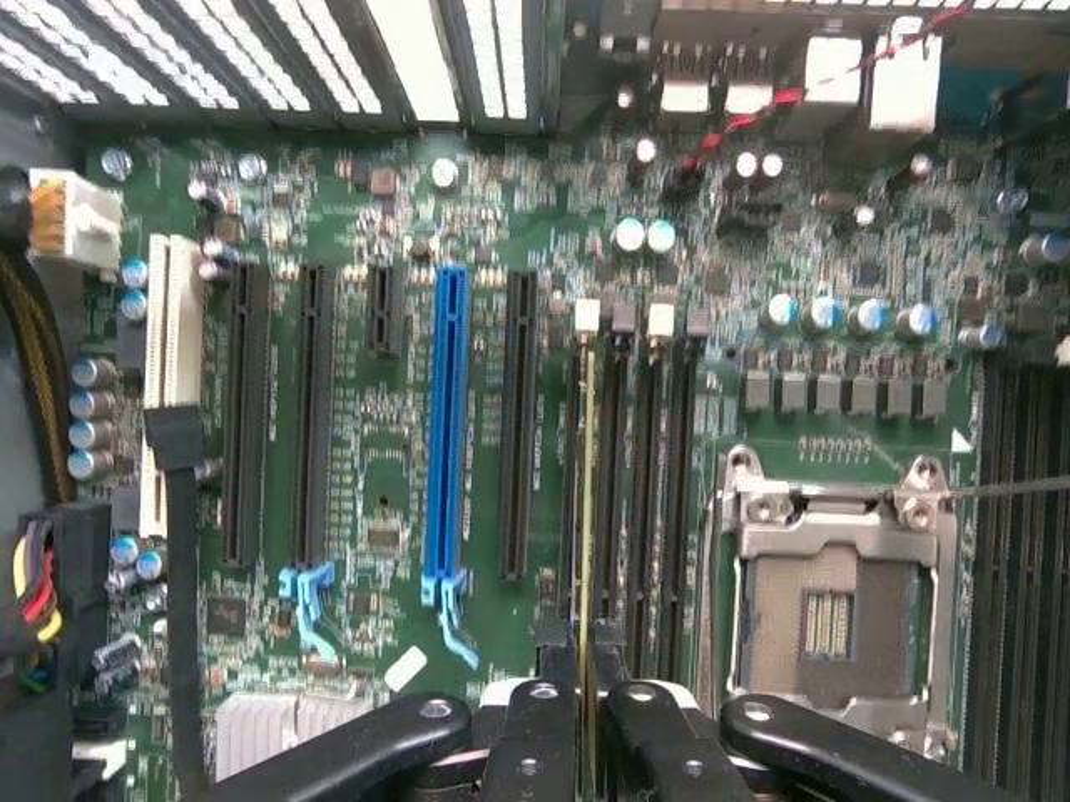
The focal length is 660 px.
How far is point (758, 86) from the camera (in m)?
0.183
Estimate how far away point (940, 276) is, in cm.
19.8
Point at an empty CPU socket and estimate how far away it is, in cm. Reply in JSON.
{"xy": [828, 610], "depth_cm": 19.7}
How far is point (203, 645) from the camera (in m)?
0.203
